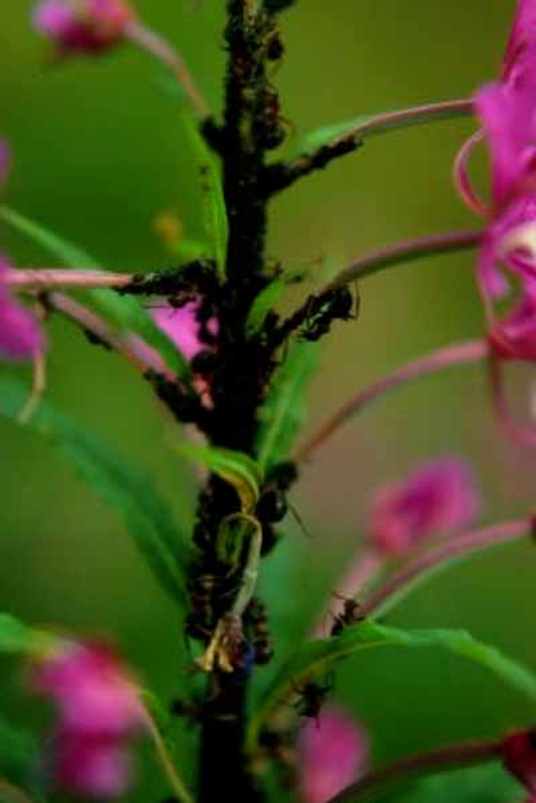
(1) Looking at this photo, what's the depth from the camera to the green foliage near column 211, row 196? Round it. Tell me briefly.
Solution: 0.24 m from the camera.
